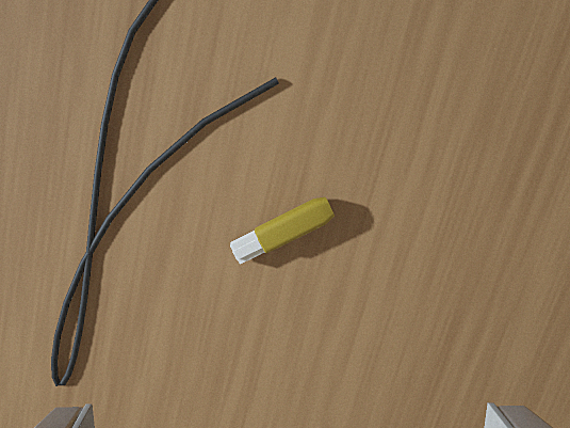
Which is nearer to the fingers' tips: the spot at (227, 247) or the spot at (53, 91)? The answer is the spot at (227, 247).
fingertips to the plug @ (283, 230) under 20cm? Reply YES or NO. YES.
